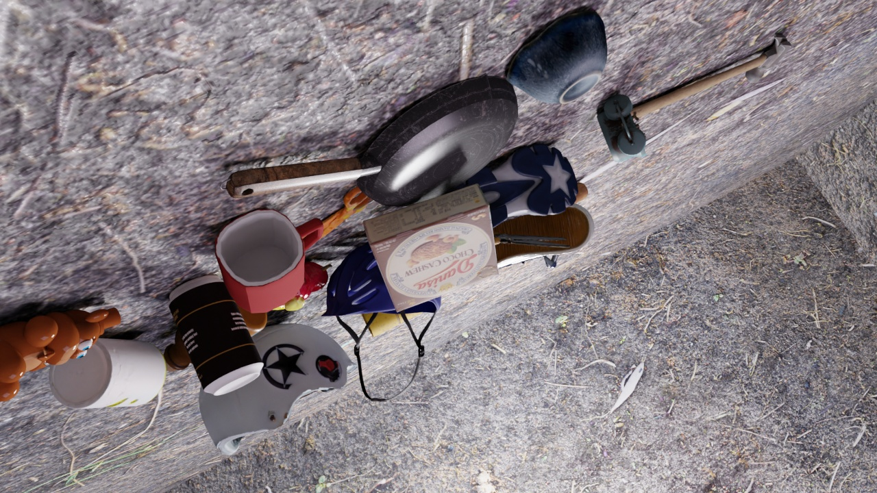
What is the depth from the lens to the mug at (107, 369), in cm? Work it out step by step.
Opposite edges: (49, 373), (166, 372)
Real size parallel to the image plane ≈ 14.1 cm
Size in the image = √((166 − 49)² + (373 − 372)²) = 117 px
Focal length ≈ 630 px
Distance from the camera = focal length × real size ÷ size in the image = 630 × 14.1 ÷ 117 = 75.9 cm
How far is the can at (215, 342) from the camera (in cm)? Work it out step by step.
Opposite edges: (186, 281), (236, 390)
Real size parallel to the image plane ≈ 14.0 cm
Size in the image = √((236 − 186)² + (390 − 281)²) = 120 px
Distance from the camera = focal length × real size ÷ size in the image = 630 × 14.0 ÷ 120 = 73.5 cm
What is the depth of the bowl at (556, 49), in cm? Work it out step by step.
Opposite edges: (512, 85), (600, 17)
Real size parallel to the image plane ≈ 11.3 cm
Size in the image = √((600 − 512)² + (85 − 17)²) = 111 px
Distance from the camera = focal length × real size ÷ size in the image = 630 × 11.3 ÷ 111 = 64.1 cm
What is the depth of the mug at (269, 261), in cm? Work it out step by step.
Opposite edges: (217, 236), (321, 236)
Real size parallel to the image plane ≈ 11.2 cm
Size in the image = 321 − 217 = 104 px
Distance from the camera = focal length × real size ÷ size in the image = 630 × 11.2 ÷ 104 = 67.8 cm
